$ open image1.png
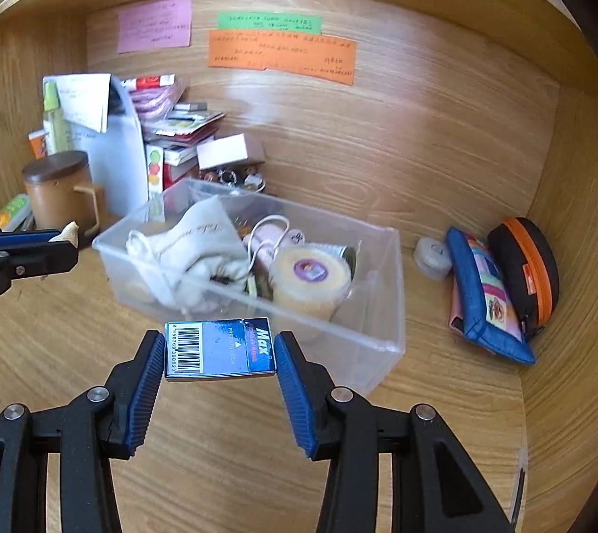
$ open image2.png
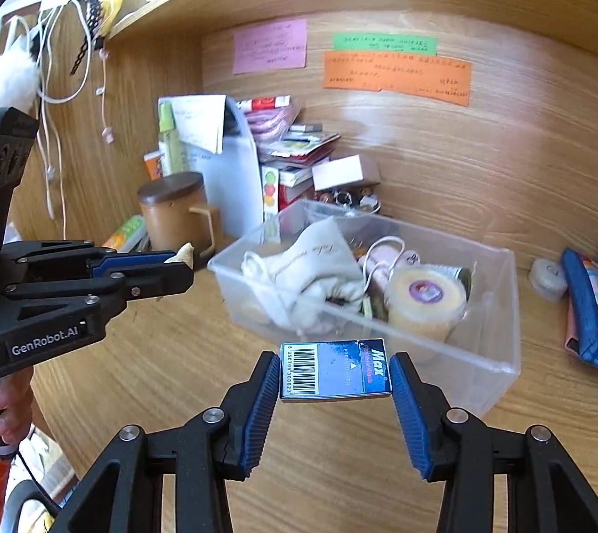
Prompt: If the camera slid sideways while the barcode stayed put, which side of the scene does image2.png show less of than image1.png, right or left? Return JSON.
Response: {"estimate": "right"}

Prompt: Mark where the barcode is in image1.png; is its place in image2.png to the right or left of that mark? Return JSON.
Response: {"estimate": "right"}

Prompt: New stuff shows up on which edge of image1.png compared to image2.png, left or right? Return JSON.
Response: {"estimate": "right"}

